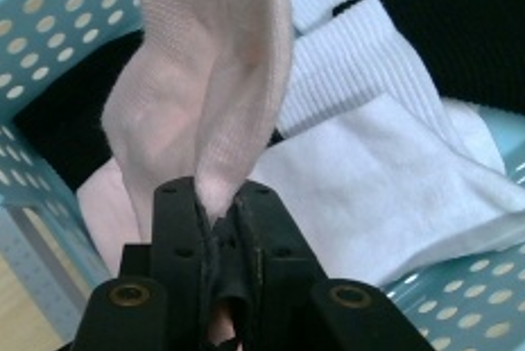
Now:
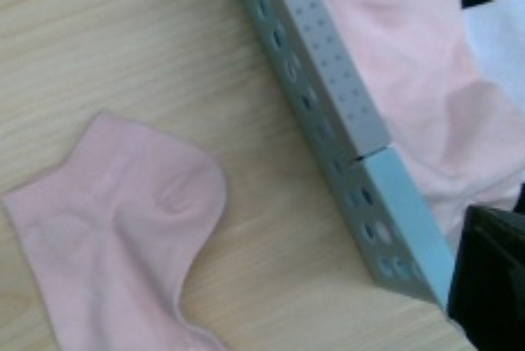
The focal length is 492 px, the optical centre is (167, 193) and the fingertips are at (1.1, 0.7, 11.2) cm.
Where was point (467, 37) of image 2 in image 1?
[260, 181]
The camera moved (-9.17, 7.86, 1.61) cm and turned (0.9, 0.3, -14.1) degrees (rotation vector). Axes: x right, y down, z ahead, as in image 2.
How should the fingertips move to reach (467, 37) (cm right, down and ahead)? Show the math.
In image 1: (260, 181)
Lens distortion: small
With the camera's turn undone = (260, 181) rotated by (-0.9, -0.3, 14.1) degrees = (257, 211)
Parallax in x = 257 - 467 = -210 px
Pixels from centre = 257 - 167 = 90 px
Depth = (focal length × move right - pixels from centre × move ahead) / parallax = (492 × (-9.17) - 90 × 1.61) / (-210) = (-4511.64 - 144.9) / (-210) = -4656.54 / (-210) = 22.2 cm
Right of the camera ≈ 13.7 cm
Down from the camera ≈ -7.1 cm
From the fingertips = (right, down, depth) - fingertips = (13.7, -7.1, 22.2) - (1.1, 0.7, 11.2) = (12.6, -7.8, 11.0) cm
Between the fingers? no
